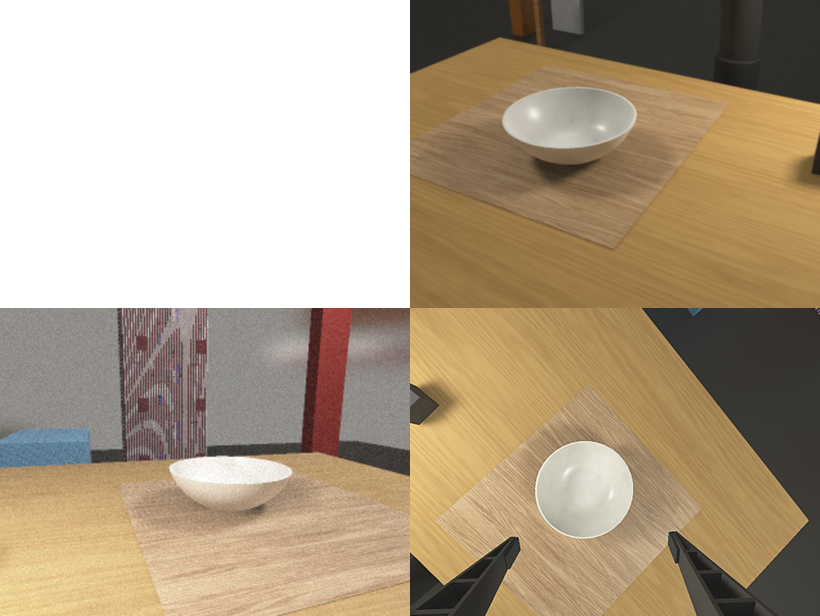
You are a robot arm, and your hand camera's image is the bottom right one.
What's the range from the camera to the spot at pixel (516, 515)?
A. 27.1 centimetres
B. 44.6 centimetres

B

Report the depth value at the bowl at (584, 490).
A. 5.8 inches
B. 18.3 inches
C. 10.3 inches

B

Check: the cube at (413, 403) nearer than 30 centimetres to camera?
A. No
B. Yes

A

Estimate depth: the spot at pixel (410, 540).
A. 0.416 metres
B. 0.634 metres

A

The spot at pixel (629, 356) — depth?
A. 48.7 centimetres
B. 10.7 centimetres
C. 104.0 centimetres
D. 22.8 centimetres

A

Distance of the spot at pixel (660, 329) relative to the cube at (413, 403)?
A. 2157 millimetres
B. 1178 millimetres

B

